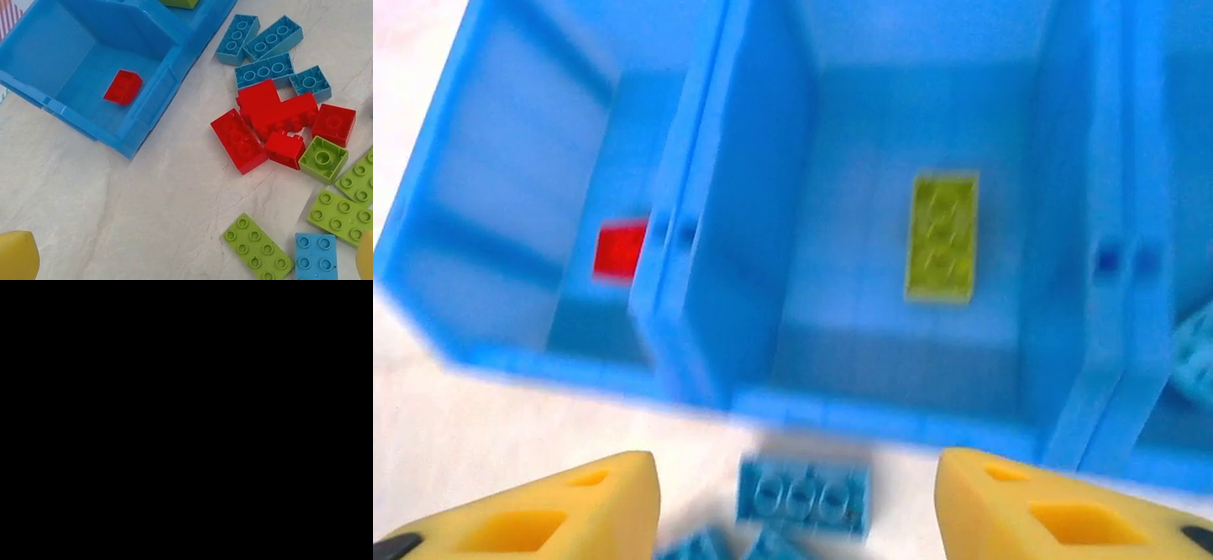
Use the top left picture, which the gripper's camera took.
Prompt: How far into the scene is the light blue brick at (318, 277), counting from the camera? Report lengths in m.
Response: about 0.252 m

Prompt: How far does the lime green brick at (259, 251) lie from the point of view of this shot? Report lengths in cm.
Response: about 28.7 cm

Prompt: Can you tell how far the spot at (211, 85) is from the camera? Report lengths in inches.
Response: about 15.7 in

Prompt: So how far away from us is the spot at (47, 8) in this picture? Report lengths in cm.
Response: about 45.6 cm

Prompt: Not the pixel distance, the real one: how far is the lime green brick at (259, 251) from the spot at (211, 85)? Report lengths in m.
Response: about 0.205 m

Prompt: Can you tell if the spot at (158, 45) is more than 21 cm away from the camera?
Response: yep

